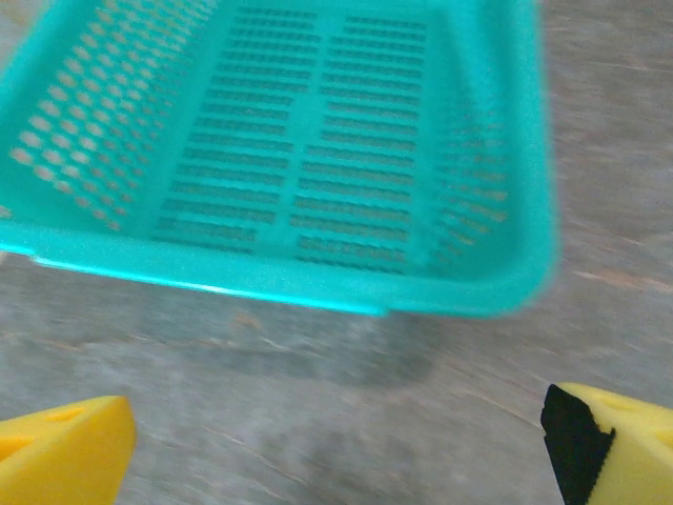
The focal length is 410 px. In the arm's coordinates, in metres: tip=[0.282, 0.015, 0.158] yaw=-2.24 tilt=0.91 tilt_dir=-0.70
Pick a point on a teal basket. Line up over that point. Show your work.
Teal basket: at (263, 289)
Where the gripper would land: (330, 437)
Offset right in the picture: about -0.026 m
Offset up in the picture: about 0.046 m
Picture right, in the arm's axes = (cos(yaw), sin(yaw)) = (cos(-2.24), sin(-2.24)) = (-0.620, -0.784)
Picture up, in the arm's axes = (-sin(yaw), cos(yaw)) = (0.784, -0.620)
Move = offset right * picture right + offset up * picture up = -0.026 * (-0.620, -0.784) + 0.046 * (0.784, -0.620) = (0.052, -0.008) m
New position = tip + move = (0.282, 0.015) + (0.052, -0.008) = (0.334, 0.007) m
Distance to move = sqrt(0.052^2 + (-0.008)^2) = 0.053 m
Already lined up (within 0.02 m)? 0.053 >= 0.02, so no
